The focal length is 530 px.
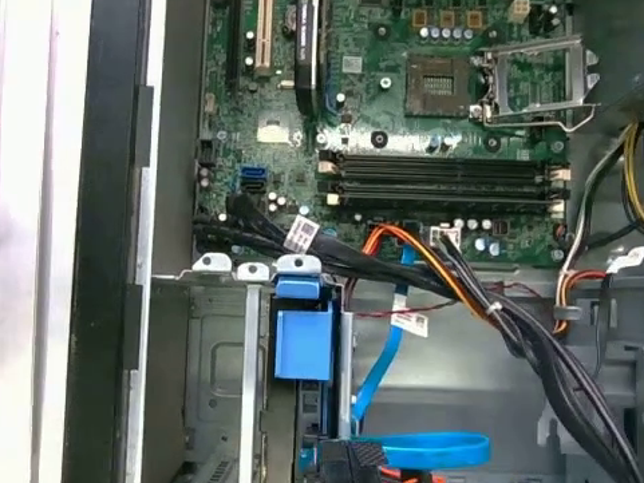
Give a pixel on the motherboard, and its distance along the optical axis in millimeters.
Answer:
(425, 95), 359 millimeters

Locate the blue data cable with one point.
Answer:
(425, 448)

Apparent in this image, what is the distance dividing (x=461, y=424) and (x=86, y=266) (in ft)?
0.880

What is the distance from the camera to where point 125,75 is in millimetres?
199

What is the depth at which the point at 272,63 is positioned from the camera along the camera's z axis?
360mm

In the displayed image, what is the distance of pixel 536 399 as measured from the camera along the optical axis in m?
0.356

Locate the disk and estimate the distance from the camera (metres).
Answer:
(301,343), 0.204 metres

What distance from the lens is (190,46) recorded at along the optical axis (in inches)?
12.81

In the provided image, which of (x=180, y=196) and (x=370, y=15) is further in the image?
(x=370, y=15)

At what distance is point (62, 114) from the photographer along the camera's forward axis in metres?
0.381

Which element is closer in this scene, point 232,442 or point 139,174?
point 139,174

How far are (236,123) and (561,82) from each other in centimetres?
21.9

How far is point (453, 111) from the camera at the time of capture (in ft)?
1.171

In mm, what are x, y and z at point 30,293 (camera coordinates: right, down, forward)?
(-205, 37, 367)

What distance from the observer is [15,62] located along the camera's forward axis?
385 mm

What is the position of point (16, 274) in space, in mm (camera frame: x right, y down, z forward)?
(-216, 24, 369)

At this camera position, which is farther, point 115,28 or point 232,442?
point 232,442

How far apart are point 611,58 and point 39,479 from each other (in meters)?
0.459

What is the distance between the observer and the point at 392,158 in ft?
1.142

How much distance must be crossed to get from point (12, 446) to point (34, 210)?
16.5 cm
